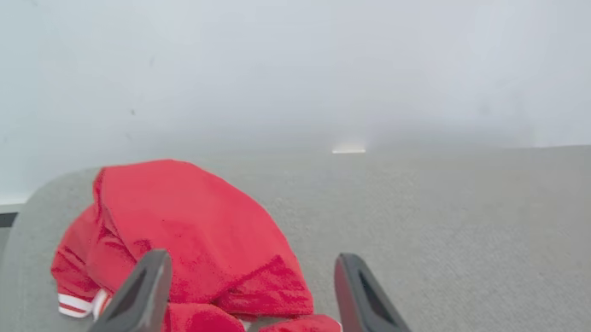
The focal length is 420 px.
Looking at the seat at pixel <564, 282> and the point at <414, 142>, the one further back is the point at <414, 142>.
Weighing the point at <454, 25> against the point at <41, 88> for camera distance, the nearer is the point at <41, 88>.
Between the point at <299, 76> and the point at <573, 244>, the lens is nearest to the point at <573, 244>.
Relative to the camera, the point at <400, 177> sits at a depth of 48 cm.
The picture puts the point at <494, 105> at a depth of 82 cm.
